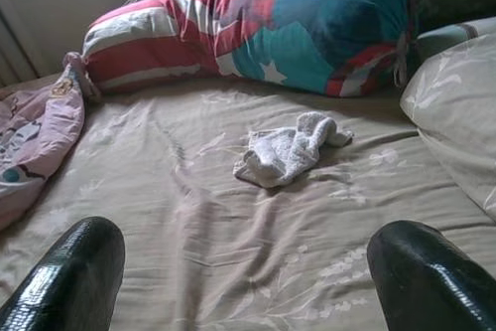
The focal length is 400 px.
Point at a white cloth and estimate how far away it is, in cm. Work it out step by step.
Location: (279, 154)
Edge pixels: (234, 171), (344, 131)
Span in the image = √((344 − 234)² + (171 − 131)²) = 117 px
Physical span ≈ 18.9 cm
Distance = focal length × physical span / span in the image = 400 × 18.9 / 117 = 64.6 cm
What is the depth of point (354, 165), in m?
0.590
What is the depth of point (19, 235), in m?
0.679
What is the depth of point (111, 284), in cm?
9.6
